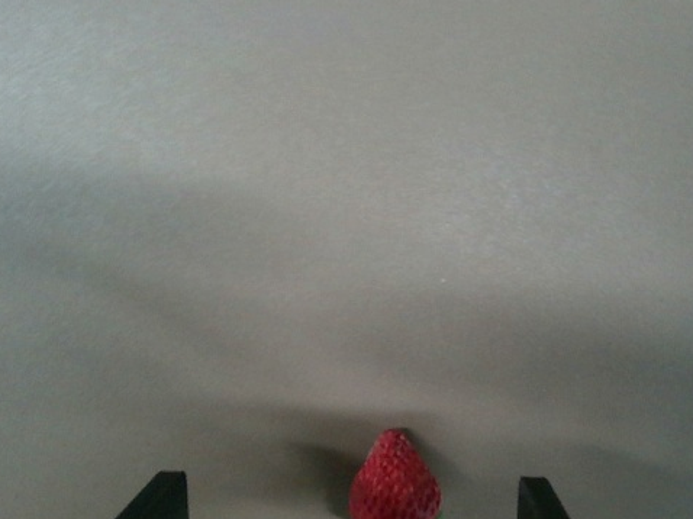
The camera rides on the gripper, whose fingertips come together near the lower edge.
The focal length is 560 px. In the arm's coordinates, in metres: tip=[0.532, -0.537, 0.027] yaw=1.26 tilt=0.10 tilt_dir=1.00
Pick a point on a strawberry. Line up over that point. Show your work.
Strawberry: at (395, 496)
Where the gripper would land: (351, 478)
Offset right in the picture ≈ 0.013 m
Offset up in the picture ≈ -0.002 m
Picture right, in the arm's axes = (cos(yaw), sin(yaw)) = (cos(1.26), sin(1.26)) = (0.306, 0.952)
Picture up, in the arm's axes = (-sin(yaw), cos(yaw)) = (-0.952, 0.306)
Move = offset right × picture right + offset up × picture up = 0.013 × (0.306, 0.952) + (-0.002) × (-0.952, 0.306) = (0.006, 0.012) m
New position = tip + move = (0.532, -0.537) + (0.006, 0.012) = (0.538, -0.525) m
Distance to move = √(0.006² + 0.012²) = 0.013 m
Lined up to begin with (within 0.02 m)? 0.013 < 0.02, so yes
